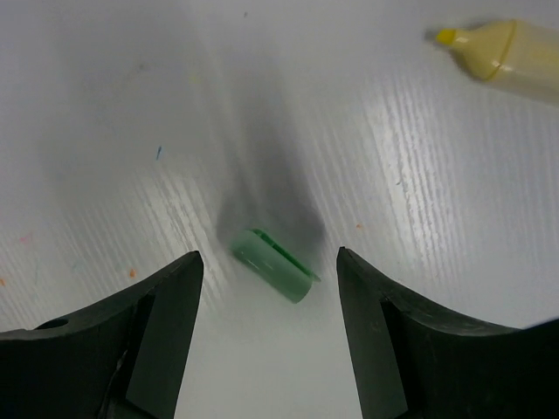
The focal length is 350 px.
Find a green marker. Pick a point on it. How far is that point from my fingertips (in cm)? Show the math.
Where the fingertips would meet: pixel (269, 256), depth: about 14.9 cm
Green marker: pixel (253, 246), depth: about 15.3 cm
Forward = object depth - fingertip depth = 15.3 - 14.9 = 0.4 cm
Right of the fingertips: about -0.7 cm
Down from the fingertips: about -0.4 cm
Distance = sqrt(forward^2 + right^2 + down^2) = sqrt(0.4^2 + (-0.7)^2 + (-0.4)^2) = 0.9 cm
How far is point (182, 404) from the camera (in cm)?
20.2
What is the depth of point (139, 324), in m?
0.084
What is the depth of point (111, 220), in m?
0.169
